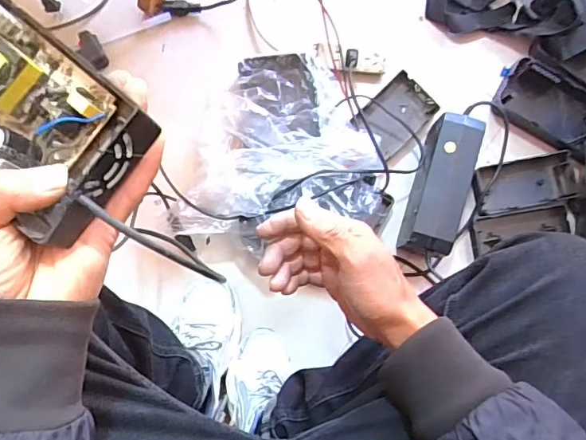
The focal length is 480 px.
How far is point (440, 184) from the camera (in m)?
0.737
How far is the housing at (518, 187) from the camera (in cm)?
82.0
